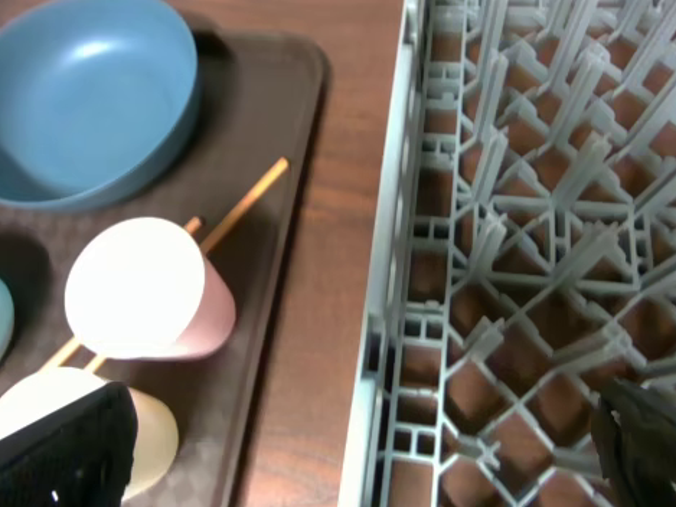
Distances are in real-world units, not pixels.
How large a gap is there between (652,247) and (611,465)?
0.260m

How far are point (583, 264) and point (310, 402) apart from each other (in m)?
0.183

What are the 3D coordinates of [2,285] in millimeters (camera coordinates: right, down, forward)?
(-245, 24, 348)

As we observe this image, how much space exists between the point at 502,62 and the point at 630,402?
0.754 feet

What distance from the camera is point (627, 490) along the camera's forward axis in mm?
83

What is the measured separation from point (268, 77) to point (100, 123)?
0.148 meters

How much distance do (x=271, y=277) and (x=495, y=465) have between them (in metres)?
0.185

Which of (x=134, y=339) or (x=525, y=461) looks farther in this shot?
(x=525, y=461)

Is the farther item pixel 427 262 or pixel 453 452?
pixel 427 262

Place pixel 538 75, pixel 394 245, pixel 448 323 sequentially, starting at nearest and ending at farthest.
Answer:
pixel 394 245 < pixel 448 323 < pixel 538 75

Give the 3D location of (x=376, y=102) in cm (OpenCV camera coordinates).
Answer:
(3.2, -12.2, 37.6)

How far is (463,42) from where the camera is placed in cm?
36.5

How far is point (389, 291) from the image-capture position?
23.7cm

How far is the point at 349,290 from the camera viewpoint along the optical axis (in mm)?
323

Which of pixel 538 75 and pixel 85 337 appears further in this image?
pixel 538 75

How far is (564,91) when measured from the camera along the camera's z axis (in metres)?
0.338

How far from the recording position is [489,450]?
0.263 metres

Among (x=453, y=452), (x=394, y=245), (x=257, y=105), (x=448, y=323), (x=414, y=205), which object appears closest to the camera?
(x=394, y=245)

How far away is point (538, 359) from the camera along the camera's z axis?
0.286m

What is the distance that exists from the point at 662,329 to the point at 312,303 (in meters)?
0.223

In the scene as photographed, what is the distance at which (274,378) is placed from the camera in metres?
0.309

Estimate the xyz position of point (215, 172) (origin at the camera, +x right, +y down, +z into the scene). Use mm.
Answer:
(-96, -64, 372)

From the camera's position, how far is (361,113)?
375 mm
